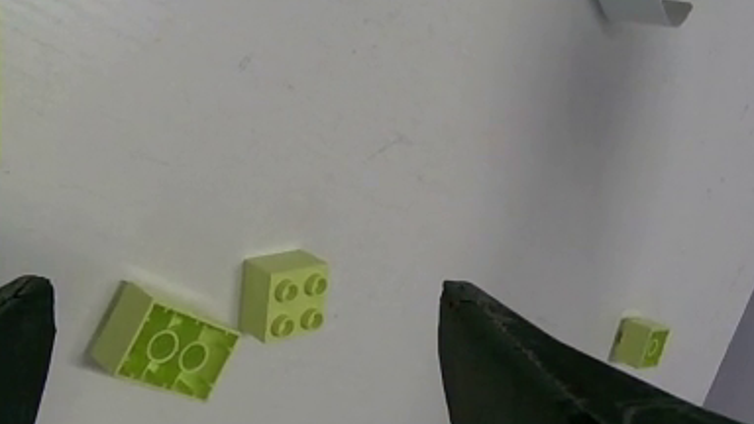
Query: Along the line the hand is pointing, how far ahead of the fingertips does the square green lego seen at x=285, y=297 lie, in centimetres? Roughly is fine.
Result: 9 cm
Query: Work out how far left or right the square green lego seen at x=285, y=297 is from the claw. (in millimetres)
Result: 11 mm to the right
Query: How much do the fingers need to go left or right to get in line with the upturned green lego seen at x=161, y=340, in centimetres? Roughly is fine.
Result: 4 cm to the left
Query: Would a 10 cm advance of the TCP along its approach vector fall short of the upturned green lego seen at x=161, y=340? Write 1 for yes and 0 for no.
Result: 0
